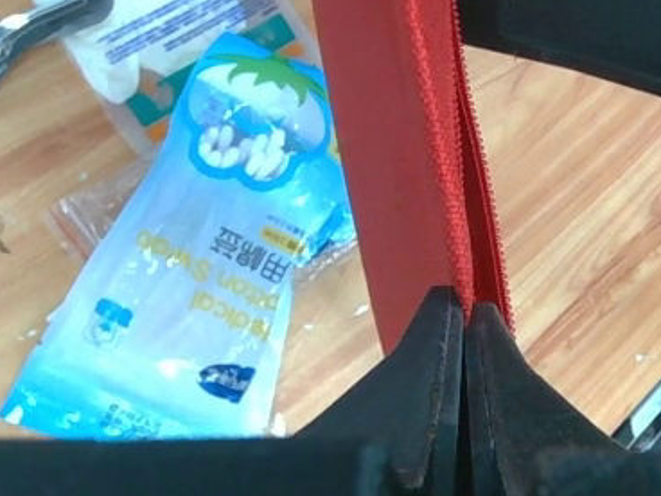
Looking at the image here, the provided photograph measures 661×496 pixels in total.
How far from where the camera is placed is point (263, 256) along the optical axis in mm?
308

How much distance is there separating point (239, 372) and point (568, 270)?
0.613 ft

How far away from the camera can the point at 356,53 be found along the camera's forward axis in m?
0.155

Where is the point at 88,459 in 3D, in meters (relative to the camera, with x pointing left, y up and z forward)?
(0.010, -0.009, 0.037)

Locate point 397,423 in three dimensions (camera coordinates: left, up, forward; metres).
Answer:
(-0.008, -0.019, 0.086)

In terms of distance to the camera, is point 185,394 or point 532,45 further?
point 185,394

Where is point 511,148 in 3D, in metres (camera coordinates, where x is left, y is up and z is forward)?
(-0.095, 0.052, 0.396)

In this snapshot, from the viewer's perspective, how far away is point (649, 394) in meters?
0.409

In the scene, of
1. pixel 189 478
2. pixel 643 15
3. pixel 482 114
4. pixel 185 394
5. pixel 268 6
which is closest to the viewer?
pixel 189 478

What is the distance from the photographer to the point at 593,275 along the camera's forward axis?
40.5 cm

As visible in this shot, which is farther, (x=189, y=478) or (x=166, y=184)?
(x=166, y=184)

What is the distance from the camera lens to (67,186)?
0.327 metres

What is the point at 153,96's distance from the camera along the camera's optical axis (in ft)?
1.112

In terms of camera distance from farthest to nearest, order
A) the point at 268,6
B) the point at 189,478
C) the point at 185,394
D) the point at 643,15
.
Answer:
1. the point at 268,6
2. the point at 185,394
3. the point at 643,15
4. the point at 189,478

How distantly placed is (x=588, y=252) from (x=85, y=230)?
247 millimetres

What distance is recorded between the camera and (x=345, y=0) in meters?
0.154

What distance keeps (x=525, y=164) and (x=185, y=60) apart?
176mm

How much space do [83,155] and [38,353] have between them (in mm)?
79

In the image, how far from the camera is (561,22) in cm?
14.9

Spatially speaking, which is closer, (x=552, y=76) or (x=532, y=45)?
(x=532, y=45)

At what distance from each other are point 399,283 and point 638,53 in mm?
66

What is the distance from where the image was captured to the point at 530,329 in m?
0.388

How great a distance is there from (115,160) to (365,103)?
201 mm
